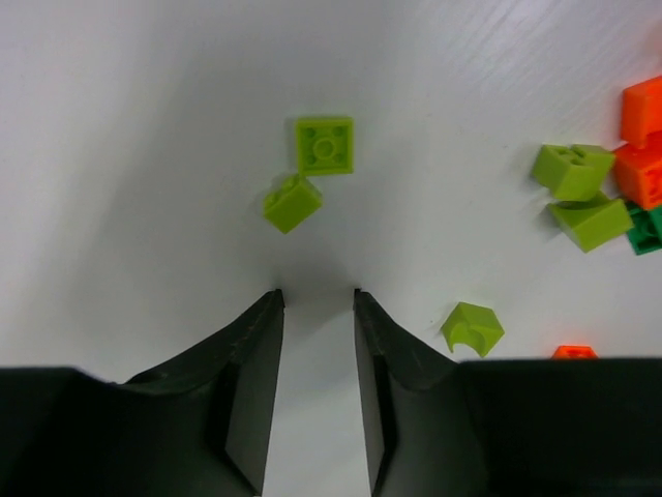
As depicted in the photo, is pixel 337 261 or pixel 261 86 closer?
pixel 261 86

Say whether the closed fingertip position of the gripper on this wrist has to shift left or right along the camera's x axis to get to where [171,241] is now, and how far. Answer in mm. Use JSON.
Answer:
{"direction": "left", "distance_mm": 46}

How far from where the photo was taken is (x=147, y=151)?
113mm

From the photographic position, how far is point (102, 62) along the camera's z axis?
0.326 feet

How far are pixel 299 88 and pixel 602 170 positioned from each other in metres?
0.093

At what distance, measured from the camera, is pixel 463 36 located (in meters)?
0.102

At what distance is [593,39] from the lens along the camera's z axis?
0.346 ft

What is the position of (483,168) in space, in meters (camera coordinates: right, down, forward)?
(0.046, -0.025, 0.125)

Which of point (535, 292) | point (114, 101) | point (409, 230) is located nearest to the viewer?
point (114, 101)

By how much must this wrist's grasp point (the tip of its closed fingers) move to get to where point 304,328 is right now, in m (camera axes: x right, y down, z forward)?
(-0.005, 0.013, 0.011)

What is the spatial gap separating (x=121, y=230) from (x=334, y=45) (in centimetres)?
8.5

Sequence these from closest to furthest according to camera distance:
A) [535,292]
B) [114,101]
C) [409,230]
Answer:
[114,101], [409,230], [535,292]

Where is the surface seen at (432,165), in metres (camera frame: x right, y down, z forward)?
(0.030, -0.025, 0.123)

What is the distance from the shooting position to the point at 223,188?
0.400ft

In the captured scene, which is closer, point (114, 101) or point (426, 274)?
point (114, 101)

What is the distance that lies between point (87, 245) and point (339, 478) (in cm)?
19.0

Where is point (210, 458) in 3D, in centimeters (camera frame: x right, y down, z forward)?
(-2.1, 3.5, 6.7)

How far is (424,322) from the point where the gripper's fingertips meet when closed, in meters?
0.047

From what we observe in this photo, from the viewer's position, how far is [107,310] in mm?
146

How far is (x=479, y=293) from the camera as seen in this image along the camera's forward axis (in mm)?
157

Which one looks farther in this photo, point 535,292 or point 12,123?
point 535,292

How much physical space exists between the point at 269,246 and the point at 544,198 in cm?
9.3

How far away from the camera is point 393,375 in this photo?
71 millimetres

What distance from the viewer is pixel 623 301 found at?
16.6 cm

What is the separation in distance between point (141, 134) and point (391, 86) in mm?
69

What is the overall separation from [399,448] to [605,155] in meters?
0.107

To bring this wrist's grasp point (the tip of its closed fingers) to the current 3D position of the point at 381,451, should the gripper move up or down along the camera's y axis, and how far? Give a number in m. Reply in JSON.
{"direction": "down", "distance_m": 0.017}
